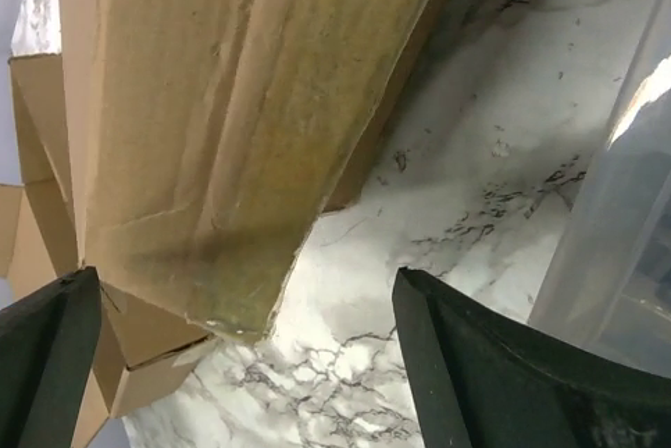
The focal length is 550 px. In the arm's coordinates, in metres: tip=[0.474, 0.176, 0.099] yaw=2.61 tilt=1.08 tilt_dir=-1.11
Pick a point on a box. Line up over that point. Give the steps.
Box: at (242, 9)
Going straight down, the gripper lands at: (245, 282)
Error right in the picture ≈ 0.022 m
Error up in the picture ≈ 0.070 m
Picture right, in the arm's axes = (cos(yaw), sin(yaw)) = (cos(2.61), sin(2.61)) = (-0.862, 0.507)
Picture up, in the arm's axes = (-sin(yaw), cos(yaw)) = (-0.507, -0.862)
Move = error right × picture right + error up × picture up = 0.022 × (-0.862, 0.507) + 0.070 × (-0.507, -0.862) = (-0.054, -0.049) m
Goal = tip + move = (0.474, 0.176) + (-0.054, -0.049) = (0.420, 0.127) m
Length of the move = √((-0.054)² + (-0.049)²) = 0.073 m
Lined up before the move (within 0.02 m)? 0.073 ≥ 0.02, so no
